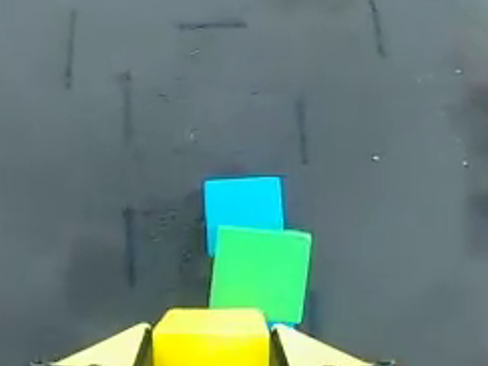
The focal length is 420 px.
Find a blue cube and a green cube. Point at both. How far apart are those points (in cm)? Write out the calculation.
Blue cube: pixel (237, 202), depth ≈ 16.3 cm
Green cube: pixel (260, 266), depth ≈ 13.1 cm
Difference in the image plane ≈ 1.9 cm
Depth difference = 16.3 - 13.1 = 3.2 cm
Distance = √(difference in the image plane² + depth difference²) = √(1.9² + 3.2²) = 3.7 cm
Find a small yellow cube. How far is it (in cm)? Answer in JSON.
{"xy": [211, 352], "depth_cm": 10.0}
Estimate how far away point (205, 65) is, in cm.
20.4
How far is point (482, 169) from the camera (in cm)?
18.9
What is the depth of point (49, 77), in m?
0.208
